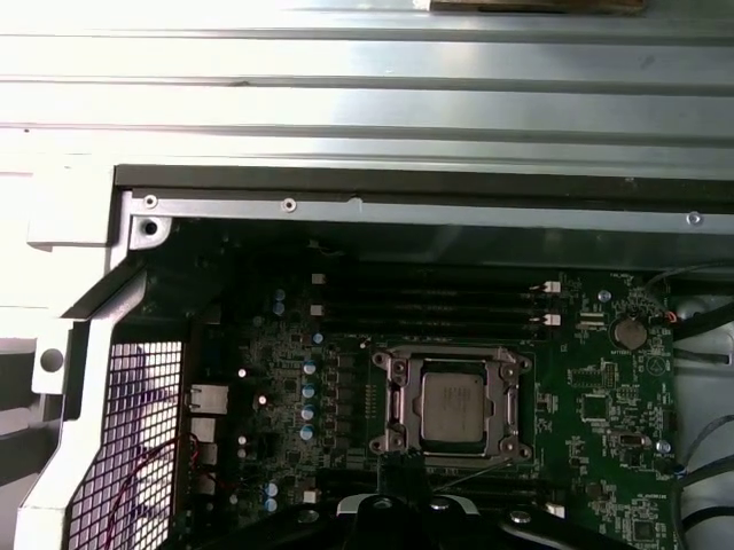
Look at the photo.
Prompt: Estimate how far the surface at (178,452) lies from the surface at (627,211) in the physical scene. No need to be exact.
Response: Roughly 26 centimetres

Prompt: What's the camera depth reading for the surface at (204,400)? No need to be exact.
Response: Roughly 27 centimetres

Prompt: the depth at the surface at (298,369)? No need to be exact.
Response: Roughly 30 centimetres

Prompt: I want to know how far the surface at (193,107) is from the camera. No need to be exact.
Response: Roughly 35 centimetres

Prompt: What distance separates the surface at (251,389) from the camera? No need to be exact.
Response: Roughly 30 centimetres

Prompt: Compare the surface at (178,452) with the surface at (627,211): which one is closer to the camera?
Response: The surface at (627,211)

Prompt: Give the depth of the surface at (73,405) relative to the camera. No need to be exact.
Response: Roughly 17 centimetres

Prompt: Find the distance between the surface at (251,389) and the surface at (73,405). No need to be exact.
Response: Roughly 14 centimetres

